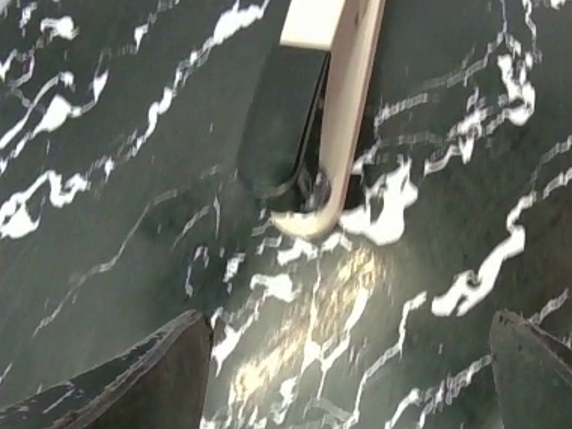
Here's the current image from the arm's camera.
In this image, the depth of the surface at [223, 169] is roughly 12in.
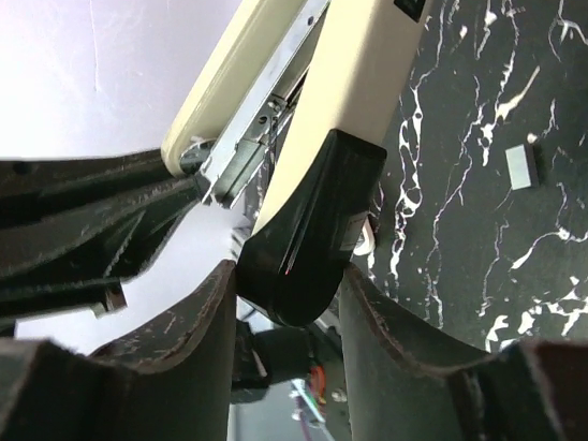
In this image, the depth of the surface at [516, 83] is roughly 10in.
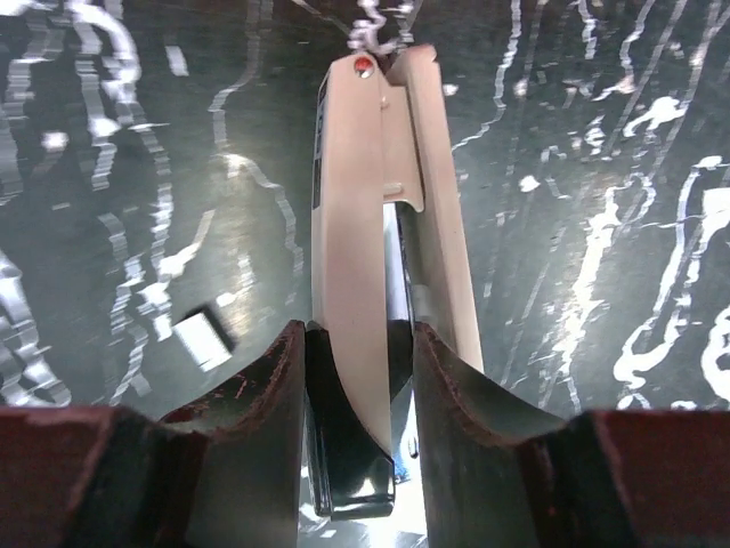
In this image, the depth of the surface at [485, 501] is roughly 2in.
